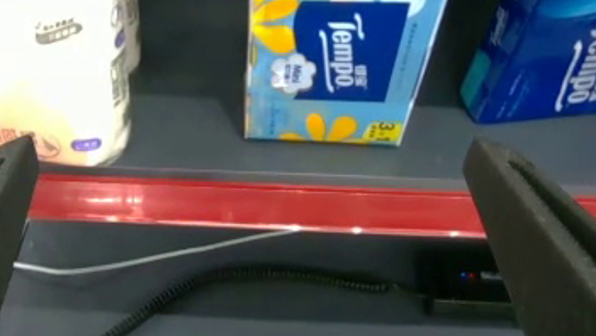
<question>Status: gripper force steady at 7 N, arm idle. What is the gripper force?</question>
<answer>7 N</answer>
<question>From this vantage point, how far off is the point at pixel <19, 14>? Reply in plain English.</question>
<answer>Somewhere near 35.4 cm.</answer>
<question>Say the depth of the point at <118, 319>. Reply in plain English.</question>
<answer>It's about 78.1 cm away.</answer>
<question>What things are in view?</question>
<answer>Two blue Tempo packs, white wrapped packaging on the left, a red shelf edge, a pale cable, a black coiled cord, a black device and two dark gripper fingers.</answer>
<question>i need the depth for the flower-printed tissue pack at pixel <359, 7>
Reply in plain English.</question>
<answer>About 40.0 cm from the camera.</answer>
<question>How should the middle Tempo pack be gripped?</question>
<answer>Grip it gently by its two sides so the soft pack isn't crushed.</answer>
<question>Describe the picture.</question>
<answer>Between two dark gripper fingers, a dark shelf with a red front edge holds Tempo packs and a white wrapped package, with cables and a black device below.</answer>
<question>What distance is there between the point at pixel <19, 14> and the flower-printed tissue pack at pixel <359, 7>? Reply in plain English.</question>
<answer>Just about 23.3 cm.</answer>
